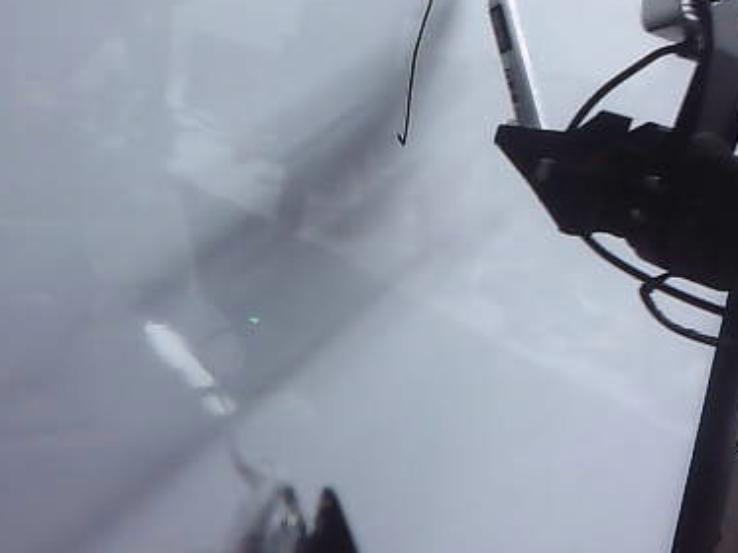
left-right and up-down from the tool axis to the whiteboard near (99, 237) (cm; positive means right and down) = (-12.5, 14.6)
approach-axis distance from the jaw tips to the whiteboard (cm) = 27.3
